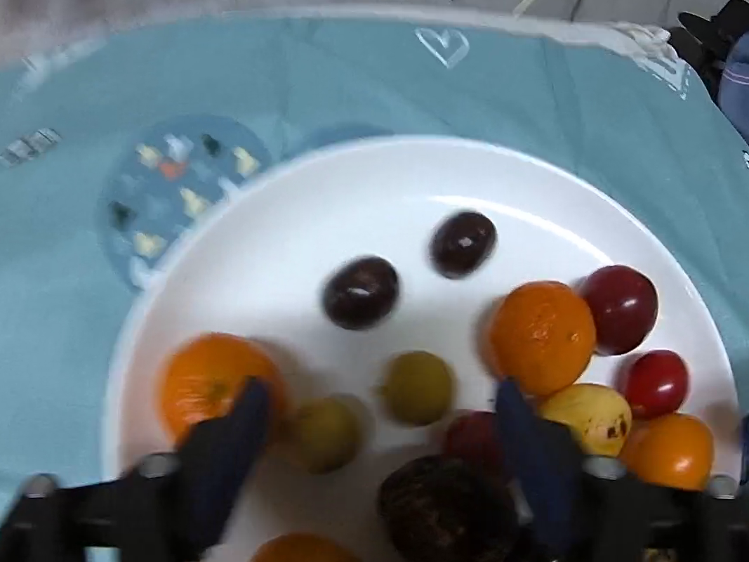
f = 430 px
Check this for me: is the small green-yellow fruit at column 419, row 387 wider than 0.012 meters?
Yes.

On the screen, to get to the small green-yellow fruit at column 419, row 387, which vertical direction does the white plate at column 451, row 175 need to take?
Down.

